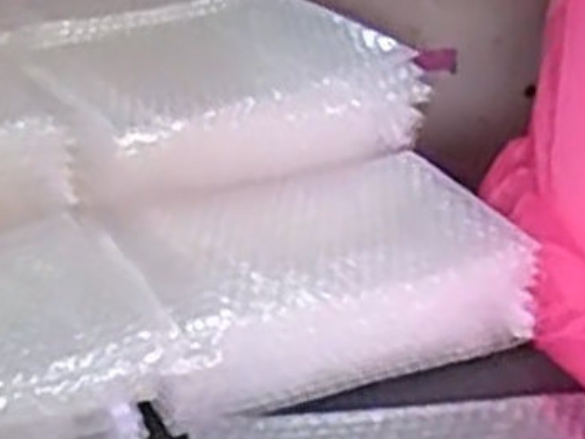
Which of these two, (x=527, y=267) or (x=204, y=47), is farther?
(x=204, y=47)

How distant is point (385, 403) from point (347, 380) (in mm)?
32

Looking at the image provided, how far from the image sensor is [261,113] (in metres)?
1.024

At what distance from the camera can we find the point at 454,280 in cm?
96.1

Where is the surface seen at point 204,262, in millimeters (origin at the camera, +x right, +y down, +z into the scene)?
(-63, 31, 928)

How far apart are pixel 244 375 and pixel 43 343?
0.468 ft

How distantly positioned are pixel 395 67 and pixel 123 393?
402 millimetres

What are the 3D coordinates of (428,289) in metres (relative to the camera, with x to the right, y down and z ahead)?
(0.099, 0.051, 0.952)

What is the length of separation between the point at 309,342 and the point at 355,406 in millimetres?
55

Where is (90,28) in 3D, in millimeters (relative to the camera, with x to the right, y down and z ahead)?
(-180, -170, 1143)

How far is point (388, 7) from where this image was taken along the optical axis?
1.458 meters

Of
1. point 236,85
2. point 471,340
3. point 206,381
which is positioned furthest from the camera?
point 236,85

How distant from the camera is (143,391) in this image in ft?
2.791

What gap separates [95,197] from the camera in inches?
39.22

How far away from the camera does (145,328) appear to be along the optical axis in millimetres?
840

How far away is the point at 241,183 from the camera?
1.000 metres

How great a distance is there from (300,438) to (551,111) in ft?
0.972

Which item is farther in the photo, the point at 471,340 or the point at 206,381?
the point at 471,340

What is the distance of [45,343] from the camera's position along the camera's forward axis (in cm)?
82.6

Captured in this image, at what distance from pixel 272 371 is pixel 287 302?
0.050 m

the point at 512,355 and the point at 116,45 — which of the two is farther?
the point at 116,45

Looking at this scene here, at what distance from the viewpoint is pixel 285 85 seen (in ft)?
3.490

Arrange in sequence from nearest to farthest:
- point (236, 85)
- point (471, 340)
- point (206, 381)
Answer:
point (206, 381), point (471, 340), point (236, 85)
